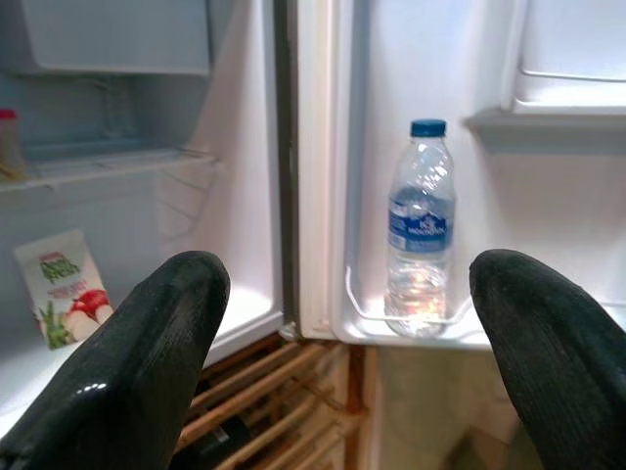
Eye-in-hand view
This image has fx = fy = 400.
the bottle @ x=423, y=198 real width	5.8 cm
estimated depth of the bottle @ x=423, y=198	35.4 cm
the red lid depth from viewpoint	35.4 cm
